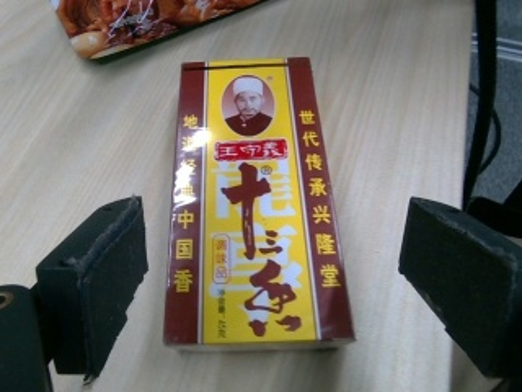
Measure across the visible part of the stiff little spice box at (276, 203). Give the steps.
Physical size: about 5.6 cm
Endpoints: (174, 207), (332, 202)
Size in the image = sqrt((332 - 174)^2 + (207 - 202)^2) = 158 px
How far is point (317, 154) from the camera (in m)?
0.13
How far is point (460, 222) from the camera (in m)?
0.08
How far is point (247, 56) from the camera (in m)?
0.19
